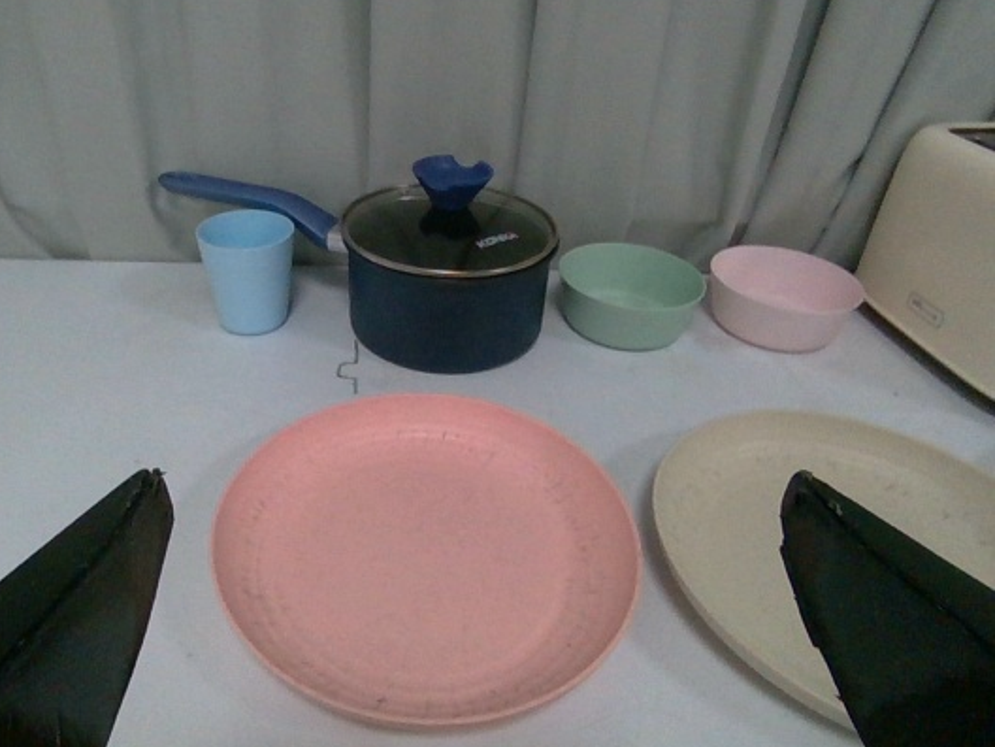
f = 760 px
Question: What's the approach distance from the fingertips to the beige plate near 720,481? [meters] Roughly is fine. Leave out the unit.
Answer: 0.27

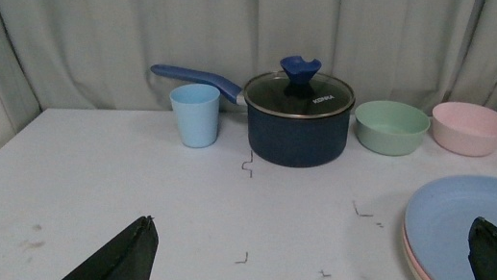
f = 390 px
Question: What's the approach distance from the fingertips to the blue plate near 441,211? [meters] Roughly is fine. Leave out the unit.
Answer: 0.28

